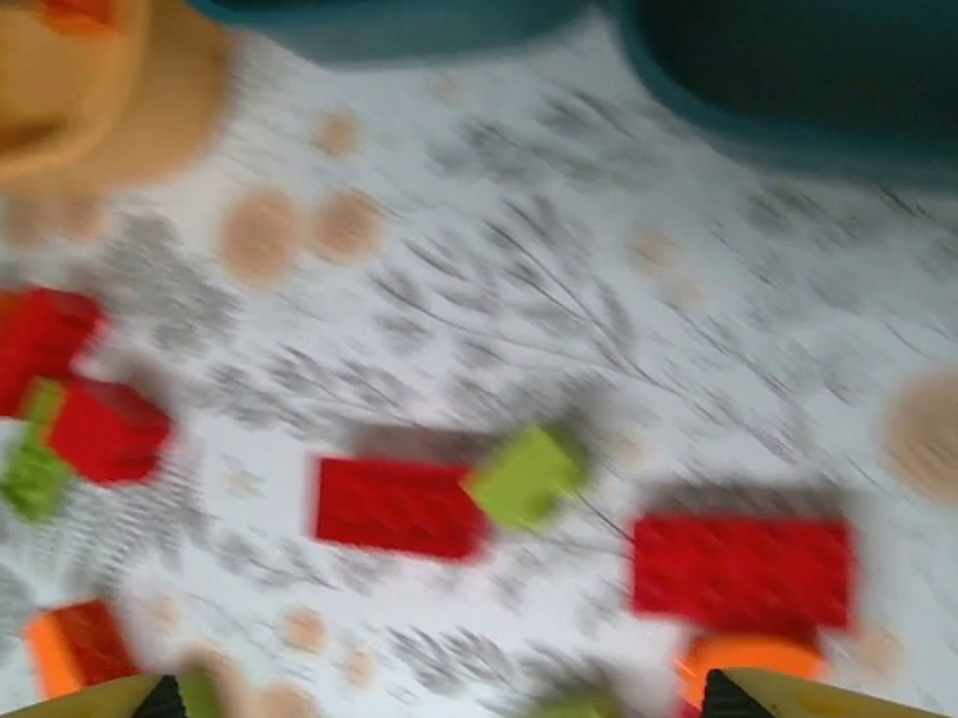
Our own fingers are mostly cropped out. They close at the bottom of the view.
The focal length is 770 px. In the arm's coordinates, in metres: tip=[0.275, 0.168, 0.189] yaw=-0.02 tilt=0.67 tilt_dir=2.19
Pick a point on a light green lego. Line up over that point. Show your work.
Light green lego: pixel (536, 469)
Where the gripper would land: (656, 567)
Gap right in the picture ≈ -0.033 m
Gap up in the picture ≈ 0.030 m
Picture right, in the arm's axes = (cos(yaw), sin(yaw)) = (cos(-0.02), sin(-0.02)) = (1.000, -0.020)
Picture up, in the arm's axes = (-sin(yaw), cos(yaw)) = (0.020, 1.000)
Move = gap right * picture right + gap up * picture up = -0.033 * (1.000, -0.020) + 0.030 * (0.020, 1.000) = (-0.032, 0.031) m
New position = tip + move = (0.275, 0.168) + (-0.032, 0.031) = (0.243, 0.199) m
Length of the move = sqrt((-0.032)^2 + 0.031^2) = 0.045 m
Already lined up (within 0.02 m)? 0.045 >= 0.02, so no
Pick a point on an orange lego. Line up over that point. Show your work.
Orange lego: pixel (79, 650)
Where the gripper would land: (656, 567)
Gap right in the picture ≈ -0.239 m
Gap up in the picture ≈ -0.042 m
Picture right, in the arm's axes = (cos(yaw), sin(yaw)) = (cos(-0.02), sin(-0.02)) = (1.000, -0.020)
Picture up, in the arm's axes = (-sin(yaw), cos(yaw)) = (0.020, 1.000)
Move = gap right * picture right + gap up * picture up = -0.239 * (1.000, -0.020) + (-0.042) * (0.020, 1.000) = (-0.240, -0.037) m
New position = tip + move = (0.275, 0.168) + (-0.240, -0.037) = (0.035, 0.131) m
Length of the move = sqrt((-0.240)^2 + (-0.037)^2) = 0.243 m
Already lined up (within 0.02 m)? 0.243 >= 0.02, so no
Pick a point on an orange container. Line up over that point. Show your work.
Orange container: pixel (18, 106)
Where the gripper would land: (656, 567)
Gap right in the picture ≈ -0.299 m
Gap up in the picture ≈ 0.217 m
Picture right, in the arm's axes = (cos(yaw), sin(yaw)) = (cos(-0.02), sin(-0.02)) = (1.000, -0.020)
Picture up, in the arm's axes = (-sin(yaw), cos(yaw)) = (0.020, 1.000)
Move = gap right * picture right + gap up * picture up = -0.299 * (1.000, -0.020) + 0.217 * (0.020, 1.000) = (-0.295, 0.223) m
New position = tip + move = (0.275, 0.168) + (-0.295, 0.223) = (-0.020, 0.391) m
Length of the move = sqrt((-0.295)^2 + 0.223^2) = 0.370 m
Already lined up (within 0.02 m)? 0.370 >= 0.02, so no
